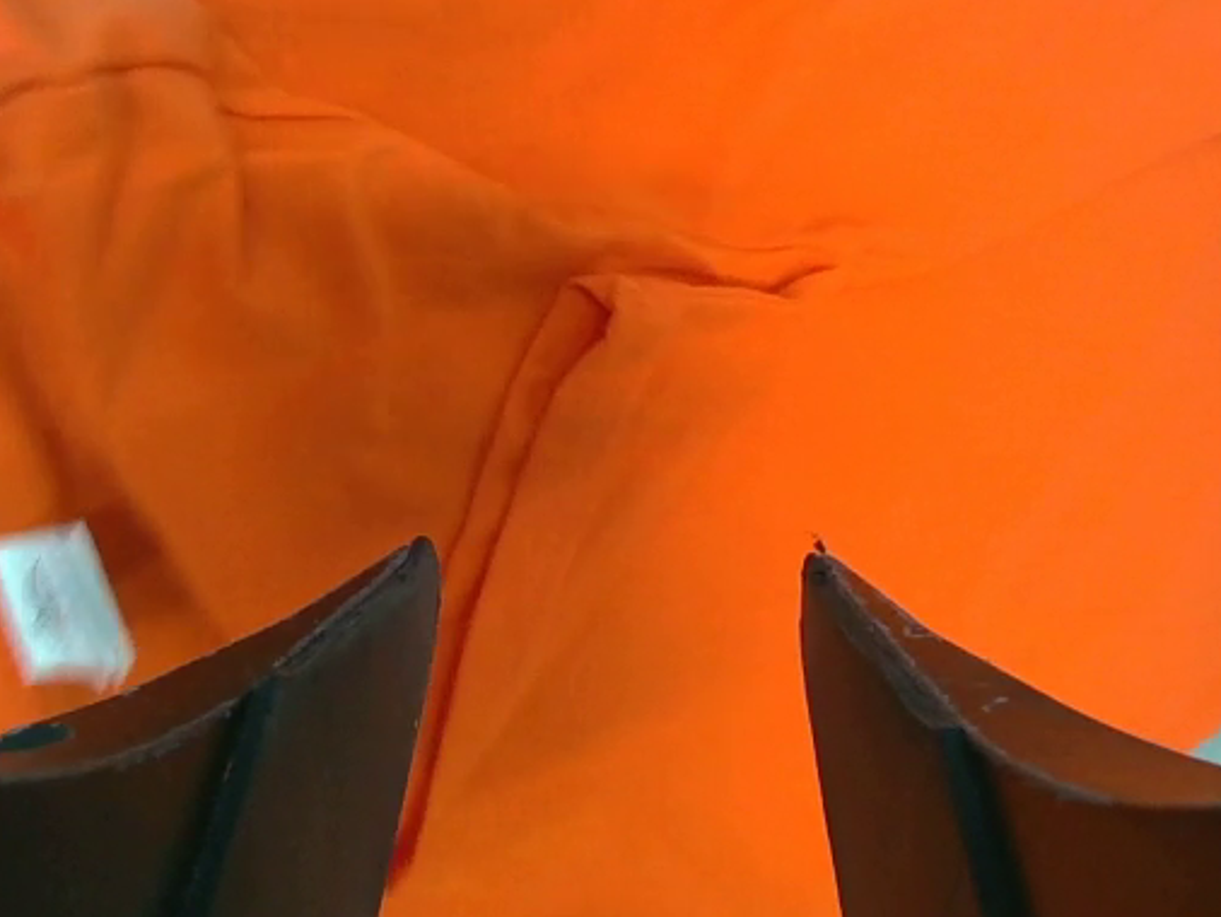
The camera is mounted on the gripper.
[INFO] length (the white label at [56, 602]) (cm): 3.0
